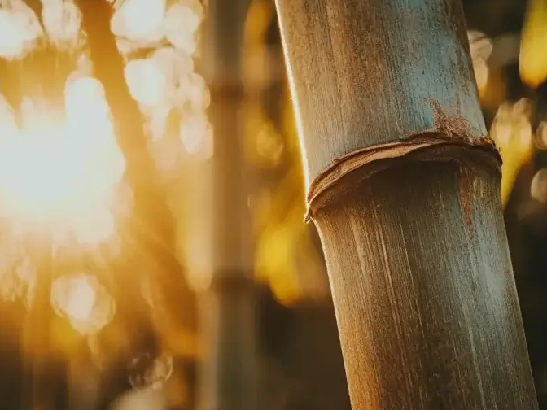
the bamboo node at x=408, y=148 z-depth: 0.571 m
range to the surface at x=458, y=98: 0.581 m
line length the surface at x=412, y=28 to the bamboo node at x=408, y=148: 0.060 m
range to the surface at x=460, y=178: 0.580 m
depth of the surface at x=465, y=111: 0.582 m
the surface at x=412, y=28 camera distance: 0.579 m
